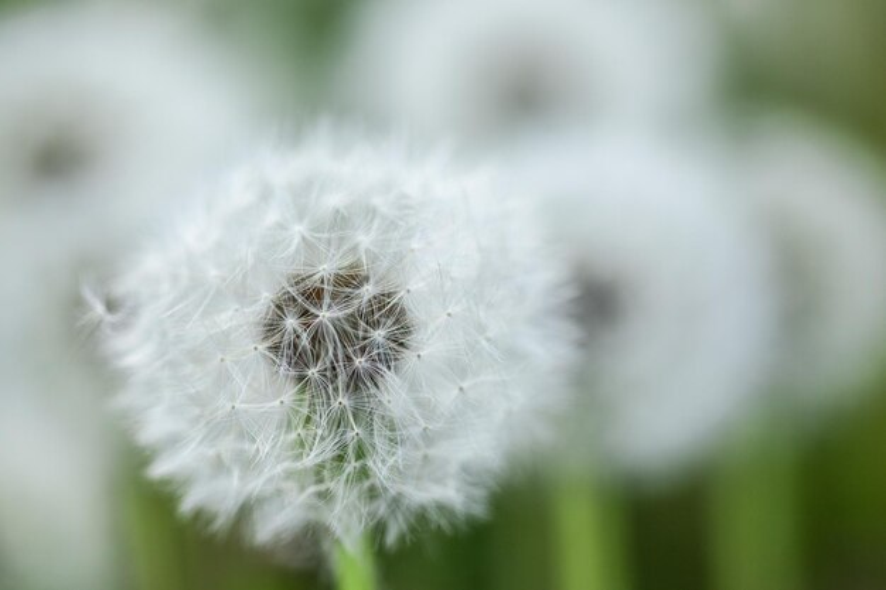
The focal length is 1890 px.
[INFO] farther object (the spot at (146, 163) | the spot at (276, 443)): The spot at (146, 163)
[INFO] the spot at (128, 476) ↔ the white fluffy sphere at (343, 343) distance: 0.065 m
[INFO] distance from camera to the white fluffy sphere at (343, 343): 0.175 m
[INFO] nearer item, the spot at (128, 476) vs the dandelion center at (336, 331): The dandelion center at (336, 331)
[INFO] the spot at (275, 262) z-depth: 0.180 m
